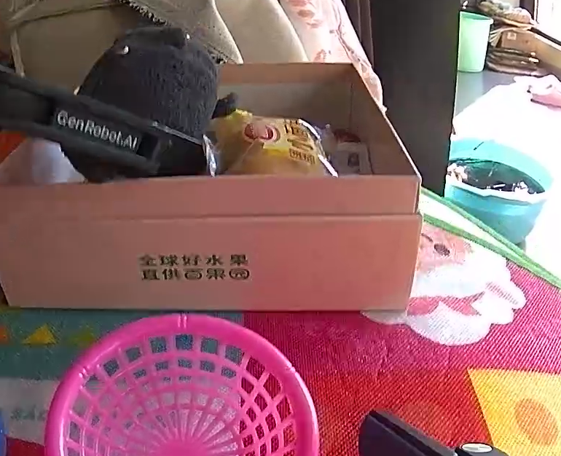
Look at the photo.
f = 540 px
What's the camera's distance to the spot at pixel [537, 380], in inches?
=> 8.5 inches
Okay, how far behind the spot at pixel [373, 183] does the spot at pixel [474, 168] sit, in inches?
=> 47.5 inches
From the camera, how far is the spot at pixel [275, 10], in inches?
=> 17.5 inches
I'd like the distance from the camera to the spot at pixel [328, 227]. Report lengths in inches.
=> 9.0 inches
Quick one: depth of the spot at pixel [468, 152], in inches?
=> 57.8 inches
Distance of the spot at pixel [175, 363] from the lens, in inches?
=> 6.0 inches
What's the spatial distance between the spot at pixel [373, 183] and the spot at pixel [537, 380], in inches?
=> 4.5 inches
